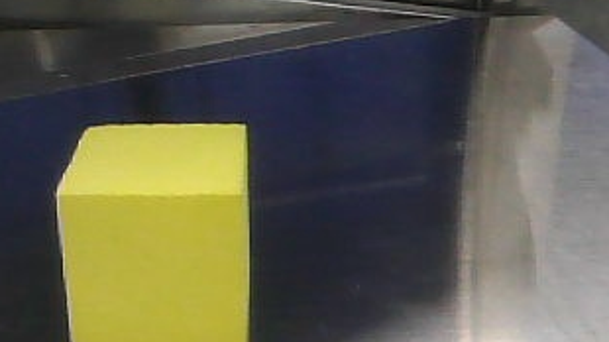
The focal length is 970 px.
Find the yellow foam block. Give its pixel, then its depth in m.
(154, 223), 0.308 m
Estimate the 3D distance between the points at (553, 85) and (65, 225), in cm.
54.1
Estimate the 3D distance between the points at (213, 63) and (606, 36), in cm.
32.6
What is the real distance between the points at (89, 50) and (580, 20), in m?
0.399
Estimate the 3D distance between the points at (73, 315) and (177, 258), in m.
0.041
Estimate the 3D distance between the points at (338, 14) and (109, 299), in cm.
49.4
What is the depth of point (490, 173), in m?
0.778
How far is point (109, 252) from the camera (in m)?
0.312
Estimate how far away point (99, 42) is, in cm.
73.2
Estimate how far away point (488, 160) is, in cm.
77.1
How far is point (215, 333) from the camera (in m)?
0.323
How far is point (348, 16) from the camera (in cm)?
76.2
